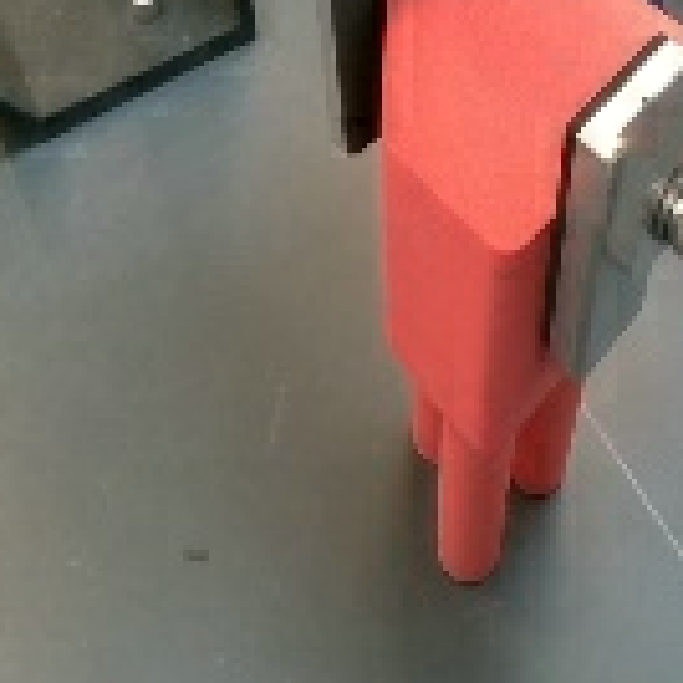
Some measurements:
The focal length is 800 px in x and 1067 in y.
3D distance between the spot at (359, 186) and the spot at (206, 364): 6.7 cm
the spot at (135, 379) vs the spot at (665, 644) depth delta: 4.6 cm
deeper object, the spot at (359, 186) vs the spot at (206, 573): the spot at (359, 186)
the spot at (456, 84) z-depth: 13.0 cm
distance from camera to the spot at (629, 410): 21.4 cm
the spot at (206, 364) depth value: 23.1 cm
